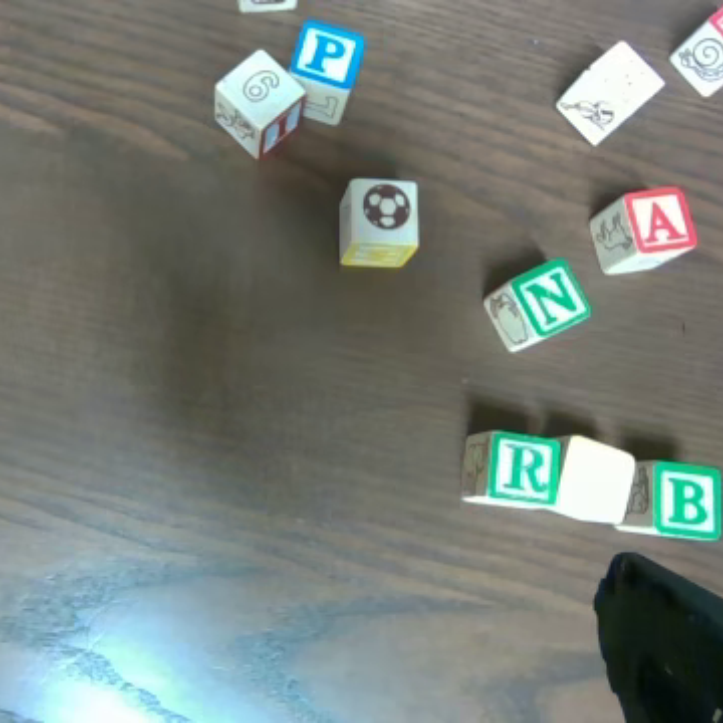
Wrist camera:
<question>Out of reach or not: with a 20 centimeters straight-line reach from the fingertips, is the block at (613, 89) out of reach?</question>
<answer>yes</answer>
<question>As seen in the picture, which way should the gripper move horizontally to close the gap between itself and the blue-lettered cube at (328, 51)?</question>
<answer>right</answer>
